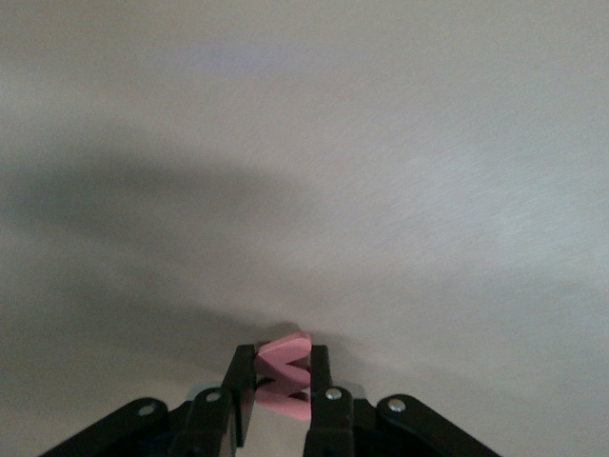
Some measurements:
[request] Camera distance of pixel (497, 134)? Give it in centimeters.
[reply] About 16.2 cm
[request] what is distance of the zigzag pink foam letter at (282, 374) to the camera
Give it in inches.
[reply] About 6.0 in
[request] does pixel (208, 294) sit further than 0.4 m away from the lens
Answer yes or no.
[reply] No
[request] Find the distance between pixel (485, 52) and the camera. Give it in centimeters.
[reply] About 15.9 cm
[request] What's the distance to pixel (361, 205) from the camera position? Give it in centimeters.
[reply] About 16.5 cm
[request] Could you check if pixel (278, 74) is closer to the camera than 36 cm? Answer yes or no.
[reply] Yes
